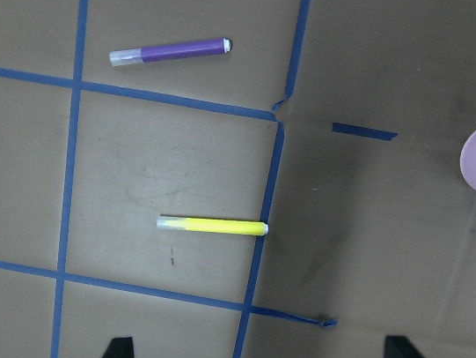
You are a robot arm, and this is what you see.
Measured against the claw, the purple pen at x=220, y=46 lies left.
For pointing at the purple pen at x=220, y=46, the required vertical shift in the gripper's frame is up.
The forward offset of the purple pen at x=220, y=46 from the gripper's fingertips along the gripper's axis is 30.1 centimeters.
